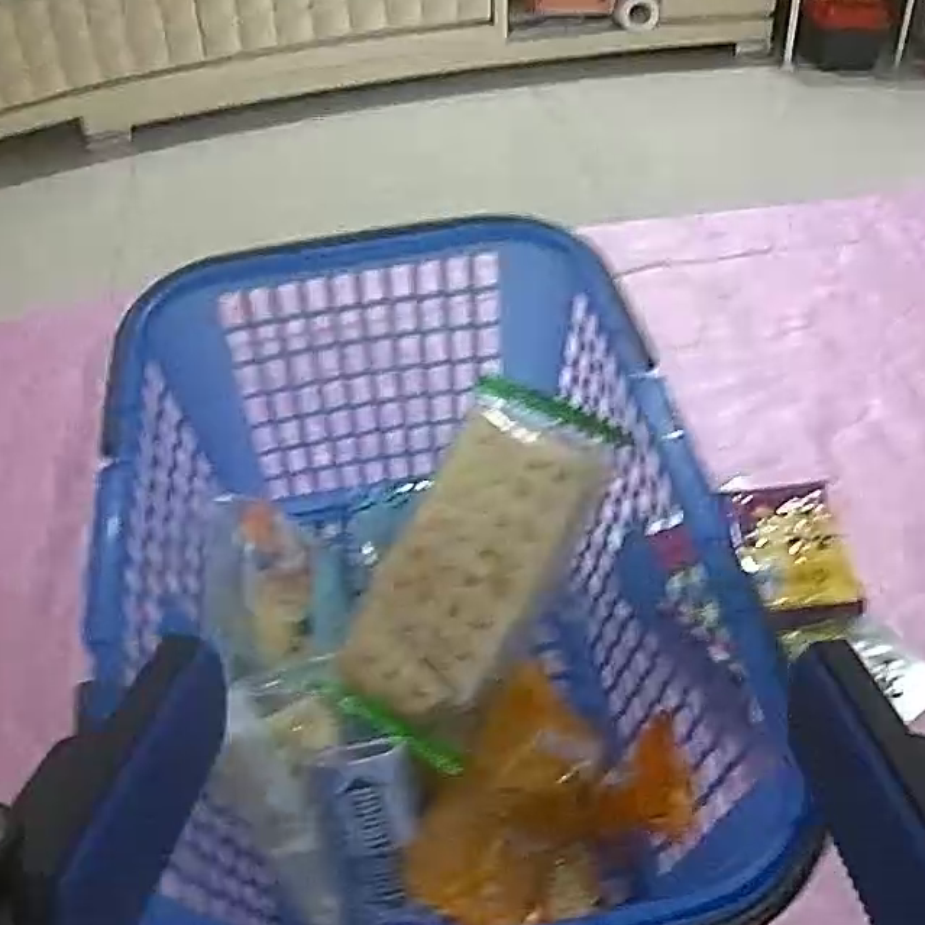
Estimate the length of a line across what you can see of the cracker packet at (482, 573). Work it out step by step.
Physical span ~ 5.5 cm
Endpoints: (401, 527), (544, 609)
Span in pixels = sqrt((544 - 401)**2 + (609 - 527)**2) = 165 px
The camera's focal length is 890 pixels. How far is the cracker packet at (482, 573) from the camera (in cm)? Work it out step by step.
Depth = focal length * physical span / span in pixels = 890 * 5.5 / 165 = 29.7 cm
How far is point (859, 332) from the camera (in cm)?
46.5
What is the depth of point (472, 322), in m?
0.347
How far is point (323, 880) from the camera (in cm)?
24.4
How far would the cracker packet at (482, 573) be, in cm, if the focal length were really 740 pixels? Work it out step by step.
Depth = focal length * physical span / span in pixels = 740 * 5.5 / 165 = 24.7 cm
